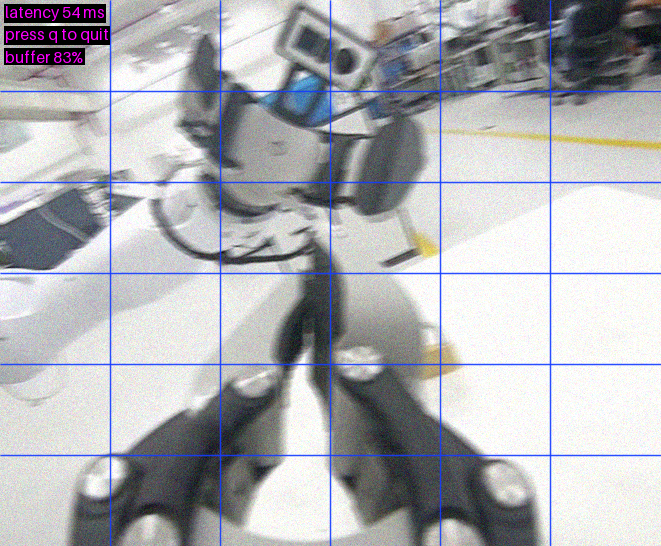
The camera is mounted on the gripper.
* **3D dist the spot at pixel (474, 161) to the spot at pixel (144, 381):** 314 cm
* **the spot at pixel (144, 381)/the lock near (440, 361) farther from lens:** the spot at pixel (144, 381)
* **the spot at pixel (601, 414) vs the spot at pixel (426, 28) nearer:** the spot at pixel (601, 414)
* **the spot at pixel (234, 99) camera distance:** 24 cm
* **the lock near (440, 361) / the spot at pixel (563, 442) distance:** 14 cm
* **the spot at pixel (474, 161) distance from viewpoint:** 368 cm
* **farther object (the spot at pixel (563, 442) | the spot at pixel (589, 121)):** the spot at pixel (589, 121)
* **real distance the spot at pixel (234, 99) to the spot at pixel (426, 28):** 627 cm
